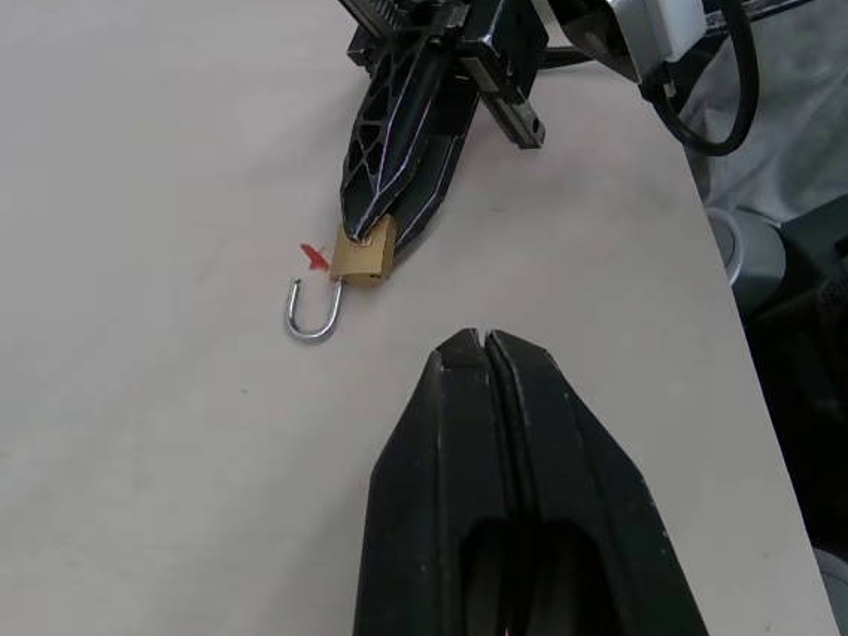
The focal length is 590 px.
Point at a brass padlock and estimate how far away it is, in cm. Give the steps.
Location: (364, 265)
Endpoints: (336, 243), (393, 254)
Size in pixels = √((393 - 336)² + (254 - 243)²) = 58 px
Physical size ≈ 2.0 cm
Distance = focal length · physical size / size in pixels = 590 · 2.0 / 58 = 20.3 cm
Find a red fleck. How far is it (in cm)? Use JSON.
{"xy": [318, 262], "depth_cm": 19.9}
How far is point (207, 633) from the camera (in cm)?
13.9
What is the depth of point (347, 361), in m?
0.181
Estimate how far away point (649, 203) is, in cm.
22.2
